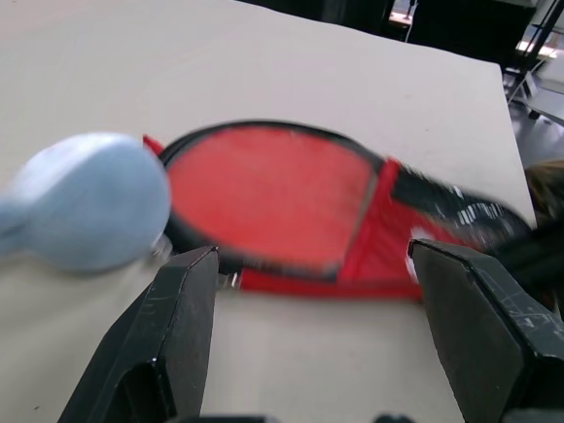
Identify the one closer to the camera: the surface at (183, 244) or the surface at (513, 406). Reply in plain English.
Closer: the surface at (513, 406)
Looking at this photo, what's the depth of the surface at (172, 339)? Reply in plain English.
It's 6.4 centimeters away.
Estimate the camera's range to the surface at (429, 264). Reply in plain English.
It's 9.8 centimeters away.
